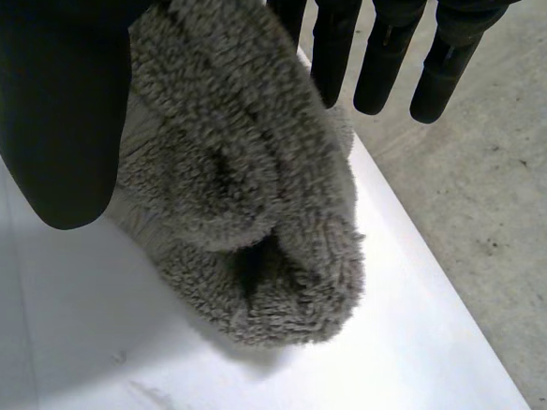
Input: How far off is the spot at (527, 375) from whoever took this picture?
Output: The spot at (527, 375) sits about 47.2 centimeters away.
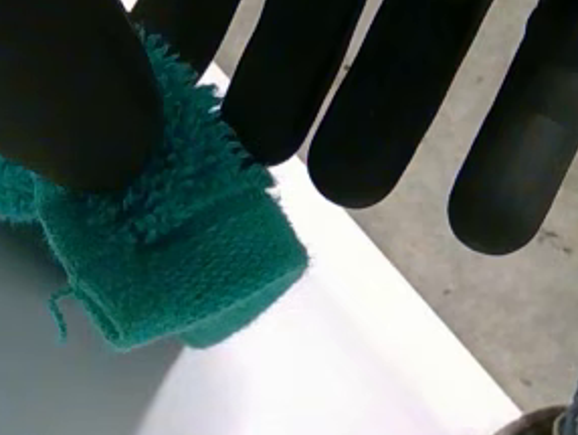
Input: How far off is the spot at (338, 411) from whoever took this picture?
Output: The spot at (338, 411) sits about 38.6 centimeters away.
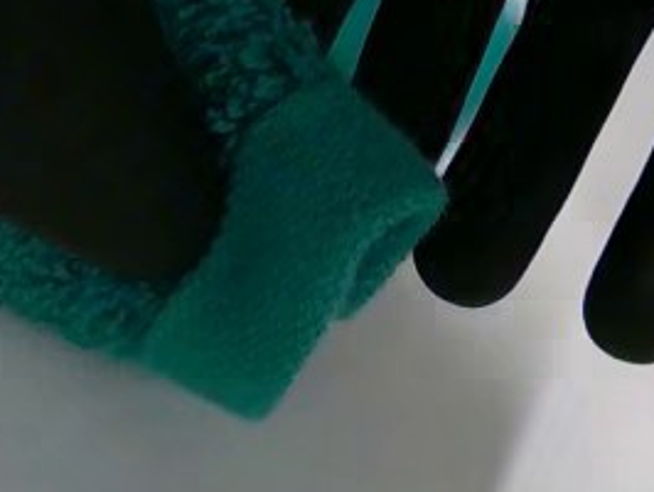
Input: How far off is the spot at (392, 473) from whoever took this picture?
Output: The spot at (392, 473) sits about 15.7 centimeters away.
